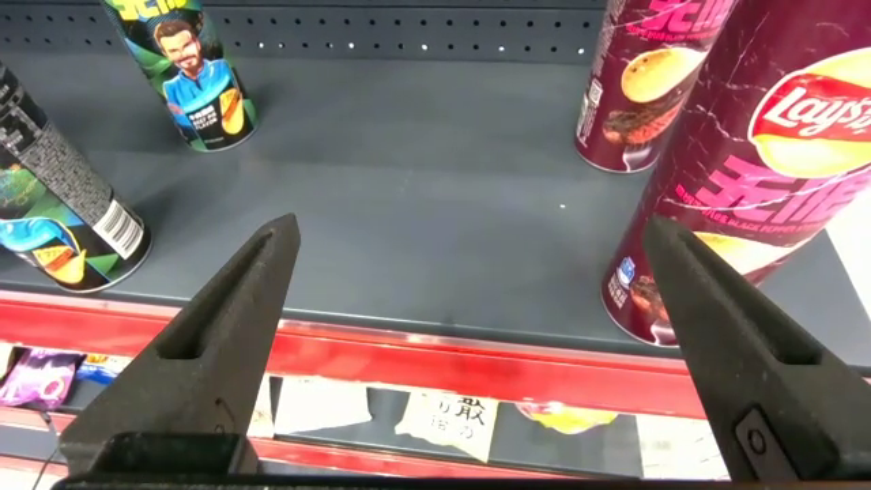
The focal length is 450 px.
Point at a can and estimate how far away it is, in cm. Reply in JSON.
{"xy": [165, 27], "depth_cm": 30.3}
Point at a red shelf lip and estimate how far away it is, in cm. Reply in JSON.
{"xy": [494, 369], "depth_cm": 26.9}
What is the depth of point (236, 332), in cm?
8.9
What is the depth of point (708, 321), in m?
0.094
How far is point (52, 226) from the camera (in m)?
0.251
